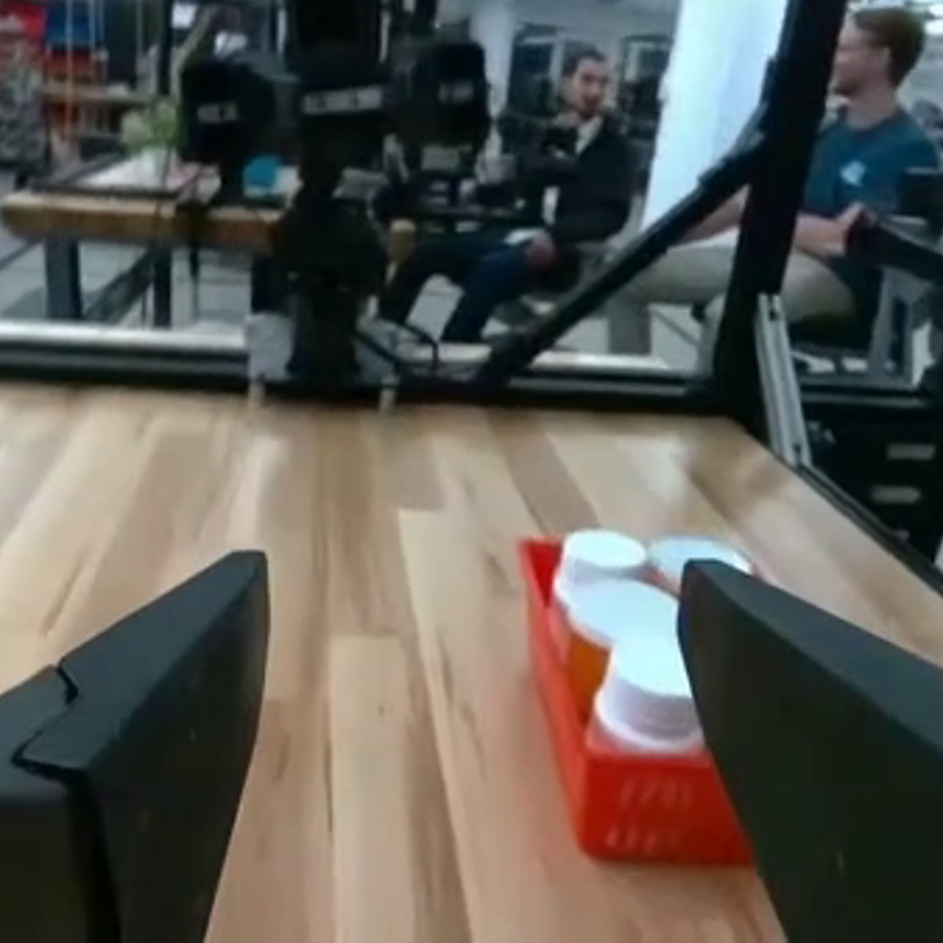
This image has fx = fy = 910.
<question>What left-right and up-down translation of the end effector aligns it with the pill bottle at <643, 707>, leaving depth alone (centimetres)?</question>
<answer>7.1 right, 13.4 down</answer>
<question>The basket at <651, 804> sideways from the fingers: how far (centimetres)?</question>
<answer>7.4 right</answer>
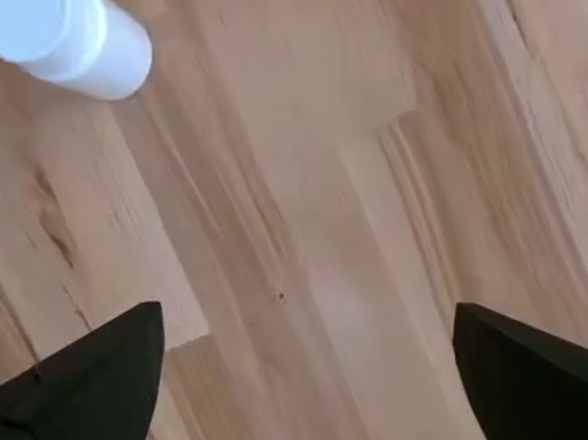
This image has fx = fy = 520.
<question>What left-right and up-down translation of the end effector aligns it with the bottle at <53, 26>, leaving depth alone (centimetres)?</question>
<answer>8.1 left, 6.1 up</answer>
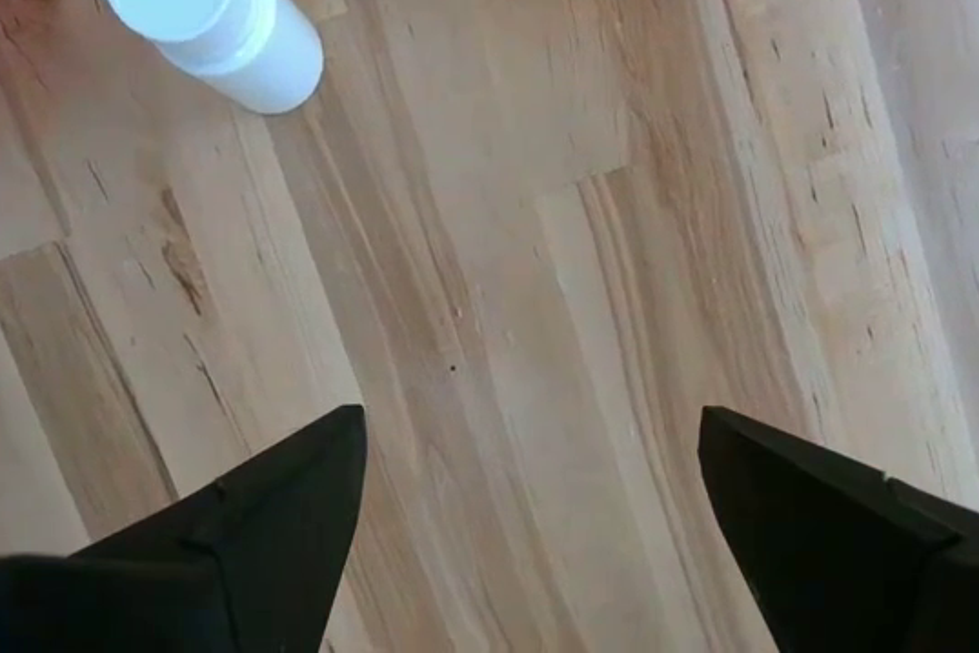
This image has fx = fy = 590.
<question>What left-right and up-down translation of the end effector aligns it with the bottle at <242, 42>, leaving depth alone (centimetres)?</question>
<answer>8.0 left, 7.3 up</answer>
